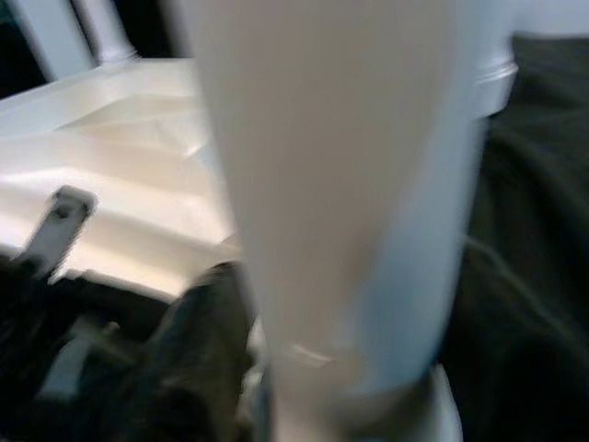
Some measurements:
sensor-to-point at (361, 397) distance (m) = 0.065
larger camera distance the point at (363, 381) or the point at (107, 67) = point at (107, 67)
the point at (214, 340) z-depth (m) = 0.062
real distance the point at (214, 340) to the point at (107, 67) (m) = 0.538
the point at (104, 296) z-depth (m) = 0.131
